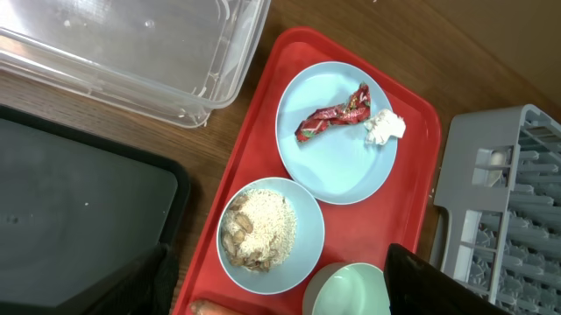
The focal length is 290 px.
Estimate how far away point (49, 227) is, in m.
0.256
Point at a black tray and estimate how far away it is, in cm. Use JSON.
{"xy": [94, 193], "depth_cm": 27.2}
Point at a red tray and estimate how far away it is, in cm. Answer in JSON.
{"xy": [377, 222], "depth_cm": 40.4}
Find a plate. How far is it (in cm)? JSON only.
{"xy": [339, 166], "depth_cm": 38.0}
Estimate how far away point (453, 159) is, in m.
0.450
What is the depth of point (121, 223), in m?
0.279
